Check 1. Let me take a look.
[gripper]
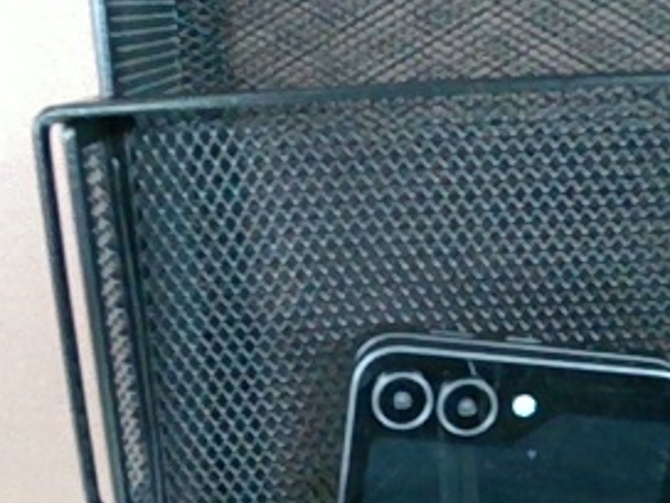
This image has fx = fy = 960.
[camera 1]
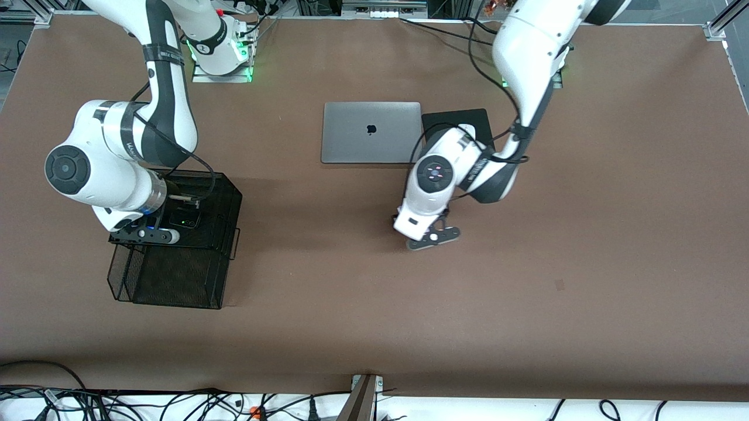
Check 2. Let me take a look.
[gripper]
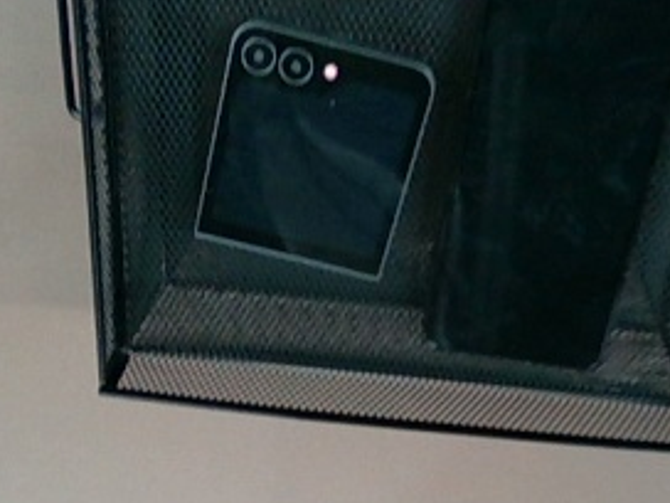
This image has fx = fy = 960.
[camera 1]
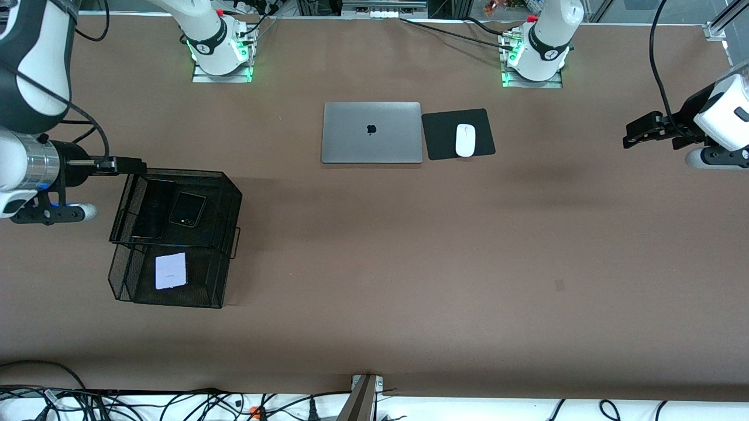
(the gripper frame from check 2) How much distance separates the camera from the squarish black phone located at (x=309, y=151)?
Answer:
roughly 346 millimetres
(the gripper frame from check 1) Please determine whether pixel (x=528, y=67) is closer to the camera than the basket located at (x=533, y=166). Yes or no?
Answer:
no
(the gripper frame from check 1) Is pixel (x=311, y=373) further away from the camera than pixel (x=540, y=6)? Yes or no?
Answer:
no
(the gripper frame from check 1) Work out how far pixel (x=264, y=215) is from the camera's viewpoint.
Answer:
roughly 203 millimetres
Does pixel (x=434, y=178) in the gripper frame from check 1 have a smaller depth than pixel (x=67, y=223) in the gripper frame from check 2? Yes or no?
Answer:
yes
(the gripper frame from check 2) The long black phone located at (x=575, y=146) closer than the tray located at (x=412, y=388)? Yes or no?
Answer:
yes
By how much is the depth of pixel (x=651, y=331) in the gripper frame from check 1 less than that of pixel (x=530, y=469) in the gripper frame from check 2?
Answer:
358 millimetres
